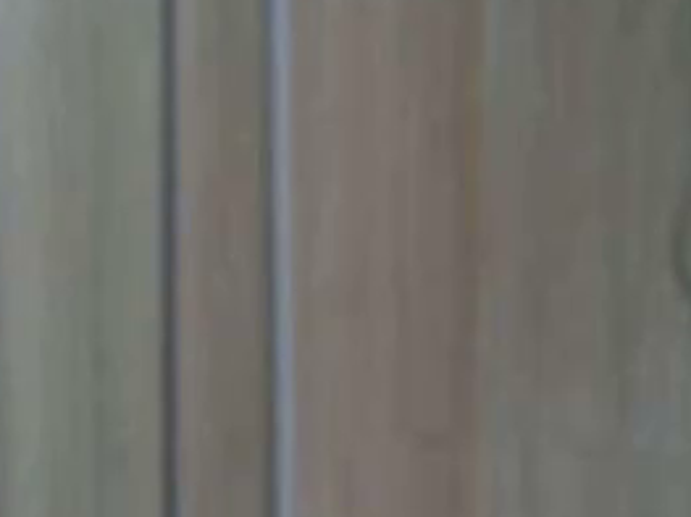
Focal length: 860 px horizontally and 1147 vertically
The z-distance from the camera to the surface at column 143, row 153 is 61.1 cm.
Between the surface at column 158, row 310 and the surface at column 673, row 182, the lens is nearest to the surface at column 158, row 310.
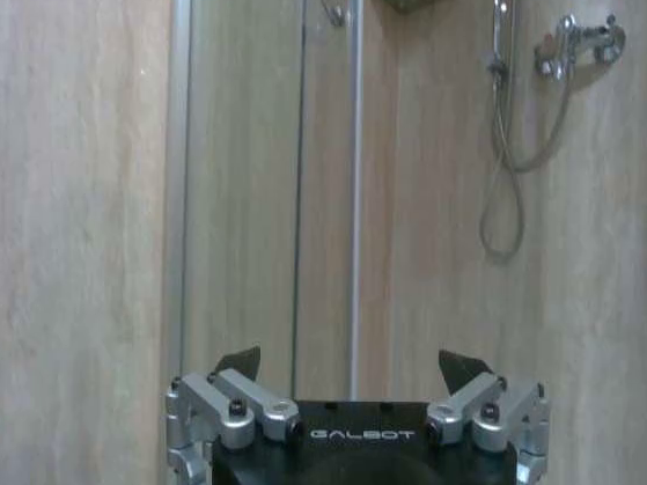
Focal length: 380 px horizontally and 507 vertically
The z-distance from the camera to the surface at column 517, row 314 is 110.2 cm.
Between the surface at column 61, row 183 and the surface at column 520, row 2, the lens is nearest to the surface at column 61, row 183.
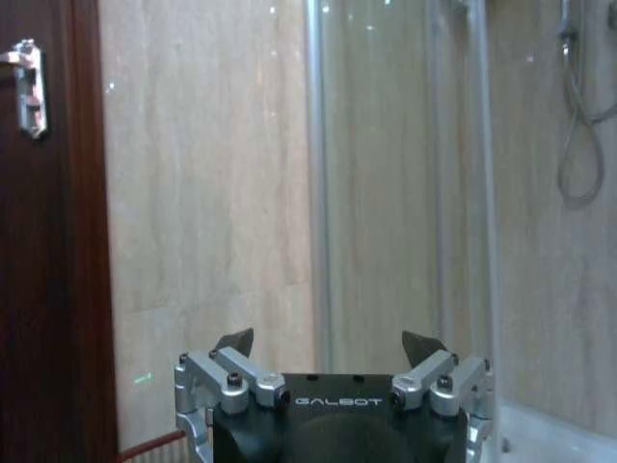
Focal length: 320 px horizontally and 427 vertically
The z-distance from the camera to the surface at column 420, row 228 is 65.0 cm.
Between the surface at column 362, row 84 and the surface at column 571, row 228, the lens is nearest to the surface at column 362, row 84.
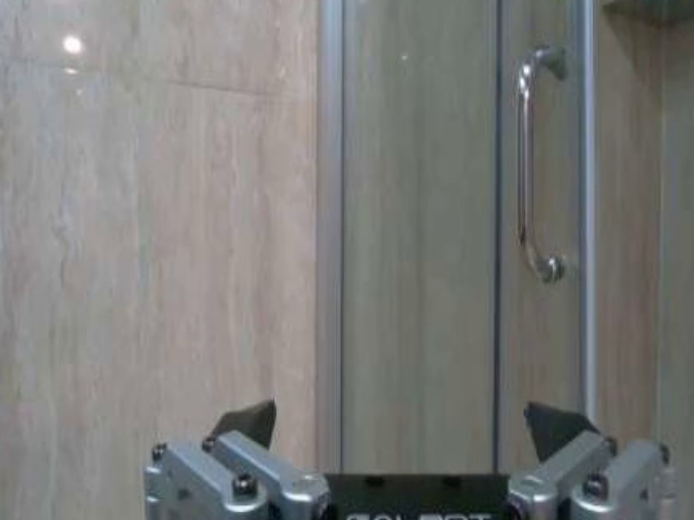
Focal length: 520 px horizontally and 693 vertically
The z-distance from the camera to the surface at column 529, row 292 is 47.8 cm.
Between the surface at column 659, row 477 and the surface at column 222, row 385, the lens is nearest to the surface at column 659, row 477.
